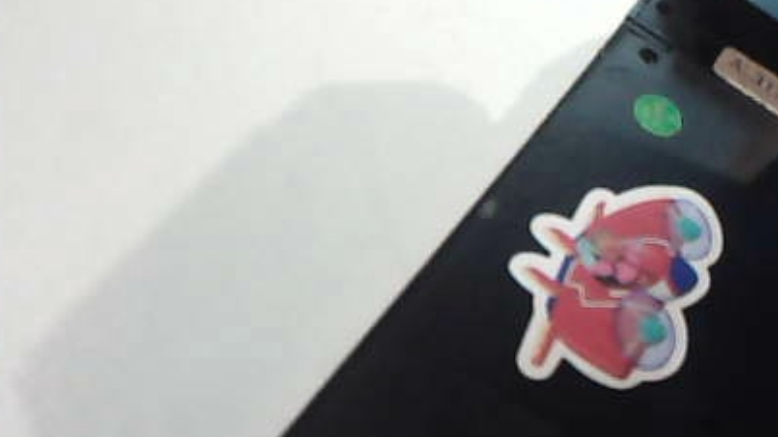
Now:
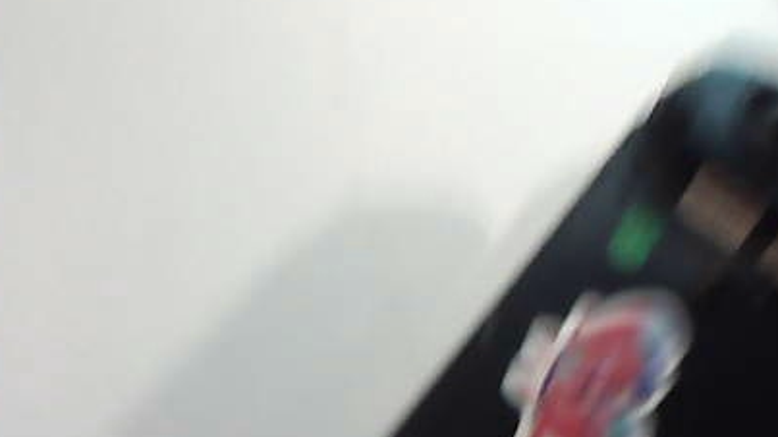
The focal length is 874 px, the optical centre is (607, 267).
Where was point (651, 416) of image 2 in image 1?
[695, 309]
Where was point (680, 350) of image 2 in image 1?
[725, 235]
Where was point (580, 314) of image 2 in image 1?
[601, 191]
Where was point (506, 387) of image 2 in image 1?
[516, 269]
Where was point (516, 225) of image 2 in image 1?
[520, 105]
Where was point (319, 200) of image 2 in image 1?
[283, 74]
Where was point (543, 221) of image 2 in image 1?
[551, 100]
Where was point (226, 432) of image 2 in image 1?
[178, 344]
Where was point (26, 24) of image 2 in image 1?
out of view
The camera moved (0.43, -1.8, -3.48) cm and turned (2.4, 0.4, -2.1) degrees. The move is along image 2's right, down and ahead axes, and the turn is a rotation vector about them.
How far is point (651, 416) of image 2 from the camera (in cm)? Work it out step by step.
Match in image 1: (695, 309)
Lens distortion: small
Without the rotation = (695, 309) rotated by (-2.4, -0.4, 2.1) degrees = (687, 349)
Shift in y = 349 - 416 = -67 px
Pixels from centre = 349 - 267 = 82 px
Depth = (focal length * move down - pixels from centre * move ahead) / shift = (874 * (-1.8) - 82 * (-3.48)) / (-67) = (-1573.2 - (-285.36)) / (-67) = -1287.84 / (-67) = 19.2 cm
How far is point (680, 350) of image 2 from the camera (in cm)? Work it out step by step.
Match in image 1: (725, 235)
Lens distortion: small
Without the rotation = (725, 235) rotated by (-2.4, -0.4, 2.1) degrees = (719, 276)
Shift in y = 276 - 350 = -74 px
Pixels from centre = 276 - 267 = 9 px
Depth = (focal length * move down - pixels from centre * move ahead) / shift = (874 * (-1.8) - 9 * (-3.48)) / (-74) = (-1573.2 - (-31.32)) / (-74) = -1541.88 / (-74) = 20.8 cm
